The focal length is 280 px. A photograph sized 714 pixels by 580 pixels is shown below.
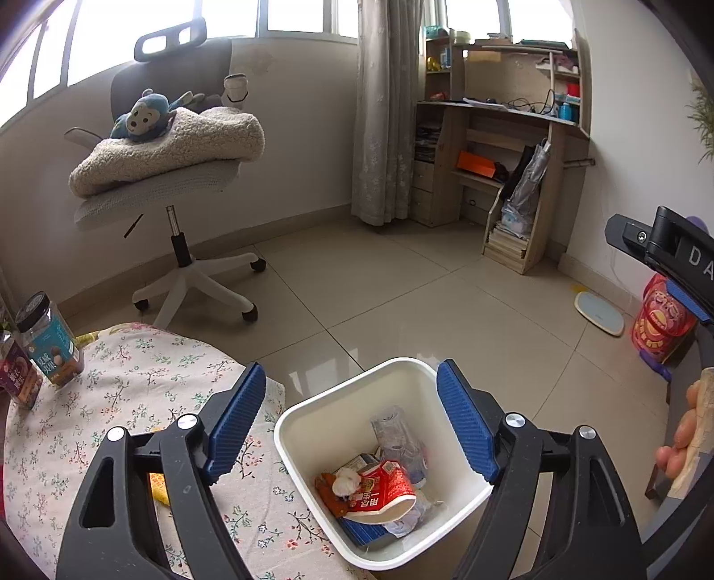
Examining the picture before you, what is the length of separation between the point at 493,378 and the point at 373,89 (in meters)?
1.229

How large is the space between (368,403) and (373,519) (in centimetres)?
19.4

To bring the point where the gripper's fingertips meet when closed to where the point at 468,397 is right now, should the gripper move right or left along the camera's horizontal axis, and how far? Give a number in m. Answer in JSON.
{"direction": "right", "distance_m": 0.041}

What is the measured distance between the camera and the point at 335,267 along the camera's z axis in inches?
43.85

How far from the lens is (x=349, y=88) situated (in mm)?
1172

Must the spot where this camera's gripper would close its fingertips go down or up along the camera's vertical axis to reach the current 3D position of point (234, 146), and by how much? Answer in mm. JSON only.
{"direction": "up", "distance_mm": 372}

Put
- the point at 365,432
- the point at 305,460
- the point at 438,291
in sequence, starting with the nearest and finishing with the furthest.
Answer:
1. the point at 305,460
2. the point at 365,432
3. the point at 438,291

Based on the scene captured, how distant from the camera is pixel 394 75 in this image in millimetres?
958

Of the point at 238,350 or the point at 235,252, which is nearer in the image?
the point at 238,350

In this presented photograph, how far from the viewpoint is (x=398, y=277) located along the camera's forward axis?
1.057m

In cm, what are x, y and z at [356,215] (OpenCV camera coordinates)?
(2.8, -42.6, 143.1)

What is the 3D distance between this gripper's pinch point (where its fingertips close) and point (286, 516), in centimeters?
20.6

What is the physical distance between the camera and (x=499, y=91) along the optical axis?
106.4cm

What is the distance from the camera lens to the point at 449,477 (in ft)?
1.192

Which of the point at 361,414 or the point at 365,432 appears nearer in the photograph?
the point at 361,414

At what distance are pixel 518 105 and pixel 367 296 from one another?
1.204m

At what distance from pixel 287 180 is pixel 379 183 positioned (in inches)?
18.17

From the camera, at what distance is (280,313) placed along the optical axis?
88.0 cm

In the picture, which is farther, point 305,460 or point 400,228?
point 400,228

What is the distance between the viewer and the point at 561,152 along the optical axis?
0.819m

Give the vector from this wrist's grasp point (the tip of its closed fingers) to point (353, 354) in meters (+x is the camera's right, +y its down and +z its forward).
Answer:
(0.006, 0.126, 0.608)

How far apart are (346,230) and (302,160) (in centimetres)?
43.8

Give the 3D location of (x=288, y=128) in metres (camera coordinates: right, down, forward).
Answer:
(-0.307, -0.814, 1.142)

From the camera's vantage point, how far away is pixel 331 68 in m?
1.063

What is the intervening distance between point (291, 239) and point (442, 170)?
0.880m

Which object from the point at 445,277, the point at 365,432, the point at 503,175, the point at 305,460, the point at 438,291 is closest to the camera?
the point at 305,460

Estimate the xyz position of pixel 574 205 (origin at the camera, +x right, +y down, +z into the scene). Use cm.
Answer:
(109.0, -44.4, 96.4)
